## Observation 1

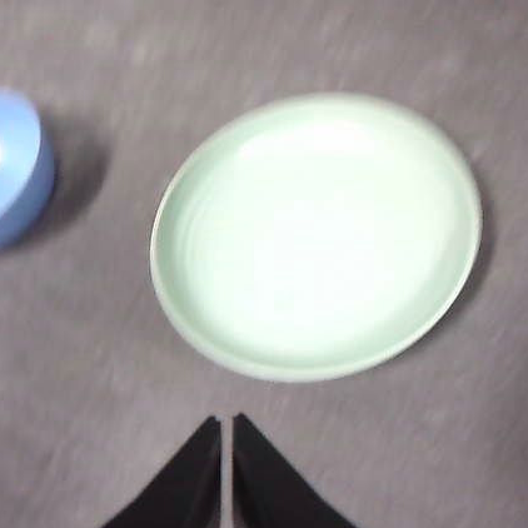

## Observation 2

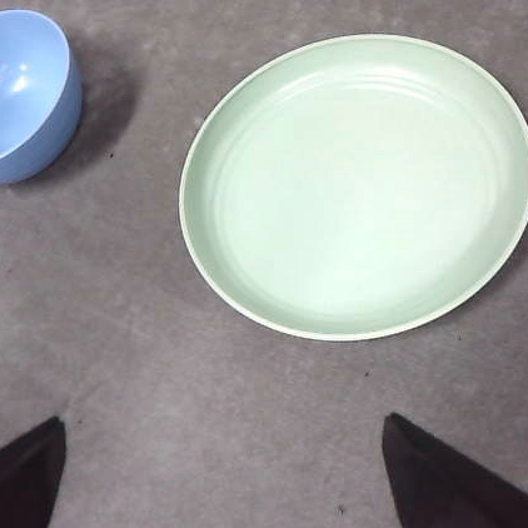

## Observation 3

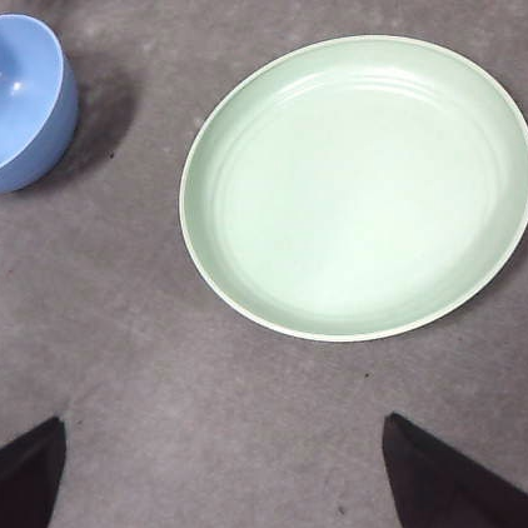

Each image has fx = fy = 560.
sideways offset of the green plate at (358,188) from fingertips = Right 8.3 cm.
